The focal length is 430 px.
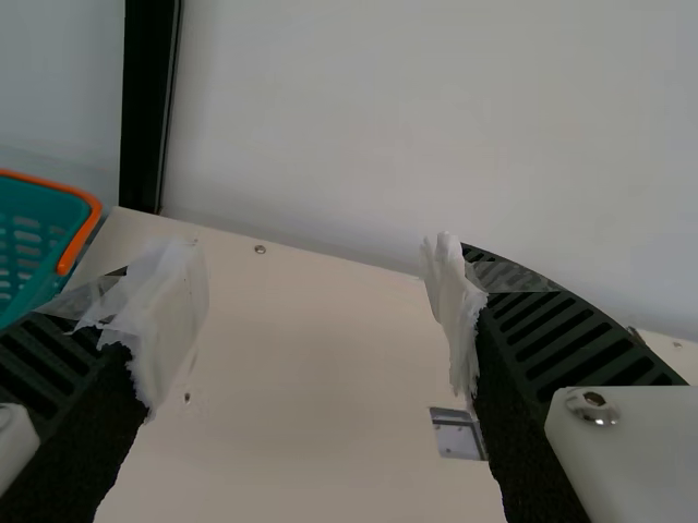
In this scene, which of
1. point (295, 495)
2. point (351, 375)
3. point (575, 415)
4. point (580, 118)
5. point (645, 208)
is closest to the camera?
point (575, 415)

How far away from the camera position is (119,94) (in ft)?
1.517

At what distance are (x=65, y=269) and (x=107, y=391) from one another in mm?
300

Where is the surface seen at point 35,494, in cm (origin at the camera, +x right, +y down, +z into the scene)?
(-4.9, 3.8, 6.6)

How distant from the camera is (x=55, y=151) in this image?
50.0cm

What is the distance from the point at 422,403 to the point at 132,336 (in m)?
0.398

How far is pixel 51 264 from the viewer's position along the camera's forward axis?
32.3cm

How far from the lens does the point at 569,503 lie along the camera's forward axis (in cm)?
6.1

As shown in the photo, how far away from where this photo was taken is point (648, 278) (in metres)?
0.682

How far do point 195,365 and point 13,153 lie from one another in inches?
14.11

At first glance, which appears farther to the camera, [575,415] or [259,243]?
[259,243]

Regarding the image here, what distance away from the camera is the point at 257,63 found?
455 mm

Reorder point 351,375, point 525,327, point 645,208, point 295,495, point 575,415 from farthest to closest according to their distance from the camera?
point 645,208 > point 351,375 > point 295,495 > point 525,327 > point 575,415

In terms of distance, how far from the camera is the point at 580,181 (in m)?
0.568

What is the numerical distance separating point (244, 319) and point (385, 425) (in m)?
0.176

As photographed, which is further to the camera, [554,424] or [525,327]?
[525,327]

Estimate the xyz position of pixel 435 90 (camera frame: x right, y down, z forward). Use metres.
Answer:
(0.099, -0.187, 0.487)

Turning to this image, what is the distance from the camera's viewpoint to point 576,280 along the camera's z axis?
677 millimetres

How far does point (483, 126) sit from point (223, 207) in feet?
1.131

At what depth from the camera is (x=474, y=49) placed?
1.515ft

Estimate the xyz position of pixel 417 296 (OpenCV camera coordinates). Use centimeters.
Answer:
(9.0, 5.7, 56.7)

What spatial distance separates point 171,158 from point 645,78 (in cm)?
56.5

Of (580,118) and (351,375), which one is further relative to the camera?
(580,118)
